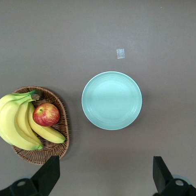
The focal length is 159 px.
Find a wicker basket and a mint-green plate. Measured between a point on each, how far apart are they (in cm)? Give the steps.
Wicker basket: pixel (62, 147), depth ≈ 55.4 cm
Mint-green plate: pixel (111, 101), depth ≈ 53.9 cm
Difference in the image plane ≈ 23.8 cm
Depth difference = 55.4 - 53.9 = 1.5 cm
Total distance = sqrt(difference in the image plane^2 + depth difference^2) = sqrt(23.8^2 + 1.5^2) = 23.8 cm
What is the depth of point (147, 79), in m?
0.530
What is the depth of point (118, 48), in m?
0.510
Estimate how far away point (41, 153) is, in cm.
56.7
